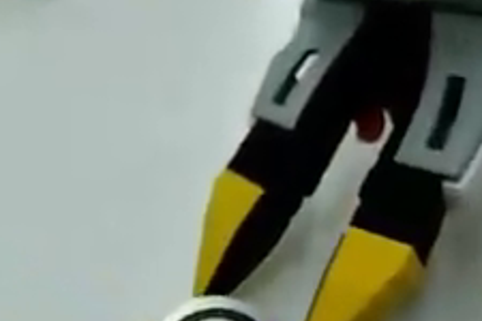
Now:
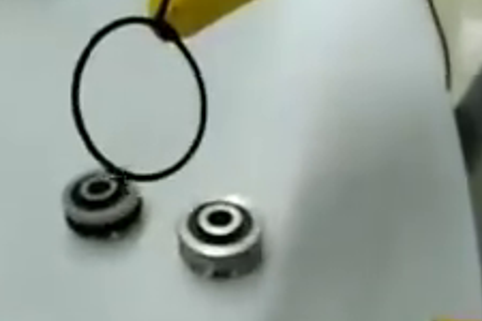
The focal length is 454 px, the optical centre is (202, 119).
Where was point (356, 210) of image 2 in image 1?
out of view
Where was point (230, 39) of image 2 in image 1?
hidden
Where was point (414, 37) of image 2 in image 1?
out of view
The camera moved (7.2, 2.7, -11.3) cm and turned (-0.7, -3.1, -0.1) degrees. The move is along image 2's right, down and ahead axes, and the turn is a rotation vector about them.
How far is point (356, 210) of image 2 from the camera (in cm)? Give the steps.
Same point in image 1: out of view, so can't triangulate
Depth ≈ 23.8 cm
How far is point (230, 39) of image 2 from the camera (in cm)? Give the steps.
Same point in image 1: hidden, so can't triangulate
Depth ≈ 45.0 cm
